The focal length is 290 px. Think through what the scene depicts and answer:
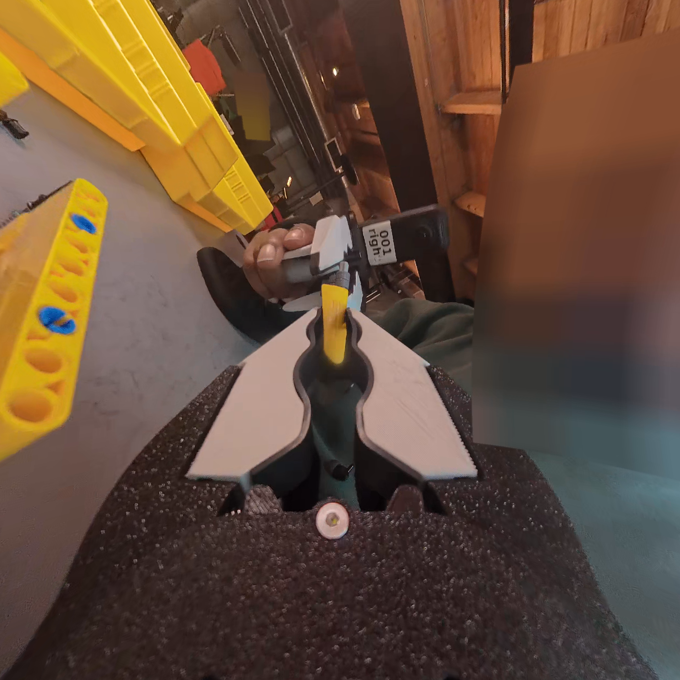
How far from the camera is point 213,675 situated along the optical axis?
1.44 inches

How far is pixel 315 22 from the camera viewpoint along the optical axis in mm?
4267

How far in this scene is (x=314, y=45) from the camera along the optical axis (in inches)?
183.25

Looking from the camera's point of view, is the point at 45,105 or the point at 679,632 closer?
the point at 679,632

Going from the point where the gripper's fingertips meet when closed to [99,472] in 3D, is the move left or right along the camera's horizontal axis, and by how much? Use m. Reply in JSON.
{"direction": "left", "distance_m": 0.094}

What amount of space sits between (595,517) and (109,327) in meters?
0.344

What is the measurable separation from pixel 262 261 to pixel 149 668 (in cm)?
20.2

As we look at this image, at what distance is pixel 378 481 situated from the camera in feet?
0.240

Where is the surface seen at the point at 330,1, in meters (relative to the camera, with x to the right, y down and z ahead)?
(-0.118, -4.408, 3.712)

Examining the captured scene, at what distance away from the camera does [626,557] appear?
0.187m

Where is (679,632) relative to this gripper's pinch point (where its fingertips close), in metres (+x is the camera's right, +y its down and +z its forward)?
(0.191, 0.179, 0.008)

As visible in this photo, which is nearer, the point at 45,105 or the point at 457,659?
the point at 457,659

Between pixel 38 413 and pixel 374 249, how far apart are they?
11.15 inches

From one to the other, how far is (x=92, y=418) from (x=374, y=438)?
0.124 meters

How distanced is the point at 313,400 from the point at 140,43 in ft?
1.431

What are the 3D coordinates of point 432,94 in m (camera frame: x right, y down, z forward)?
(1.136, -3.004, 3.485)

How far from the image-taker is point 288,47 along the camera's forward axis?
15.102 ft

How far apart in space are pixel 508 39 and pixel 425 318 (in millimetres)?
3232

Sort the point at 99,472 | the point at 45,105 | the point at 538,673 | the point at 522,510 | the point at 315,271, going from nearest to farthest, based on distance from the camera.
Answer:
the point at 538,673
the point at 522,510
the point at 99,472
the point at 315,271
the point at 45,105

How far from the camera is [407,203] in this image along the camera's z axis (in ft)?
13.831

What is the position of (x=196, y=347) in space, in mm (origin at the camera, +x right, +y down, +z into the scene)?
(-114, 6, 226)

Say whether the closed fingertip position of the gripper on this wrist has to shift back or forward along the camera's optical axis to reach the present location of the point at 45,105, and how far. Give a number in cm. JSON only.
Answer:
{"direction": "forward", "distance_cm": 6.2}

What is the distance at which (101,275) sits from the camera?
17.2 cm

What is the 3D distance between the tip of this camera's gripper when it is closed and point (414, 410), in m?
0.083

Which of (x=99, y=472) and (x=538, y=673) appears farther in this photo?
(x=99, y=472)

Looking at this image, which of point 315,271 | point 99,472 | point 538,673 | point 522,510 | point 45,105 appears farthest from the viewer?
point 45,105

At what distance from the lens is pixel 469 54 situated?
3.106 m
